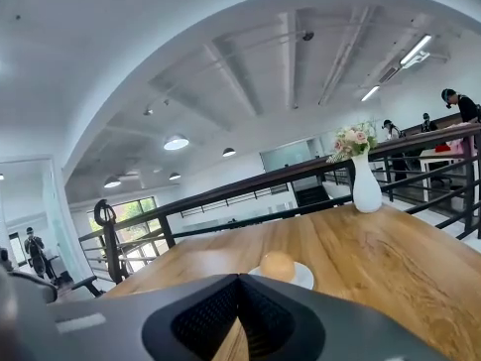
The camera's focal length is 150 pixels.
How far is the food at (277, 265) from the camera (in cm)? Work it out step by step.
Real size ≈ 6.4 cm
Edge pixels: (262, 261), (295, 270)
Size in the image = √((295 − 262)² + (270 − 261)²) = 34 px
Distance = focal length × real size / size in the image = 150 × 6.4 / 34 = 28.2 cm
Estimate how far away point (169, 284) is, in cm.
38.4
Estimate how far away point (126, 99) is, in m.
1.144
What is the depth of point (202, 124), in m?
5.067
